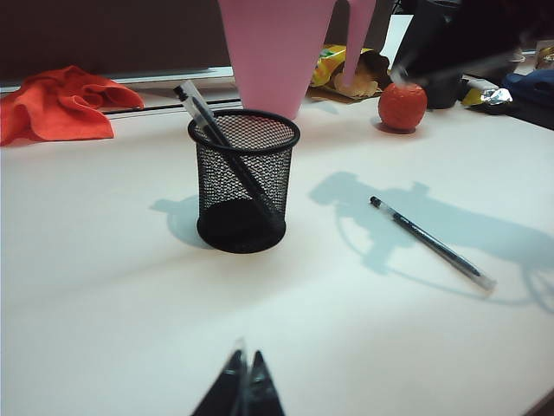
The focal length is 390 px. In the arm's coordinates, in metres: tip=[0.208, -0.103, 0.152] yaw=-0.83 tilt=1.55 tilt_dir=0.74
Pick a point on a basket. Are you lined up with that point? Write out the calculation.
Basket: pixel (245, 182)
Spot straight below the gripper: below the picture
Error right in the picture ~ -0.021 m
Error up in the picture ~ 0.211 m
Picture right, in the arm's axes = (cos(yaw), sin(yaw)) = (cos(-0.83), sin(-0.83)) = (0.675, -0.738)
Picture up, in the arm's axes = (-sin(yaw), cos(yaw)) = (0.738, 0.675)
Move = error right * picture right + error up * picture up = -0.021 * (0.675, -0.738) + 0.211 * (0.738, 0.675) = (0.142, 0.158) m
New position = tip + move = (0.208, -0.103) + (0.142, 0.158) = (0.350, 0.055) m
Length of the move = sqrt(0.142**2 + 0.158**2) = 0.212 m
Lined up (within 0.02 m)? 0.212 >= 0.02, so no
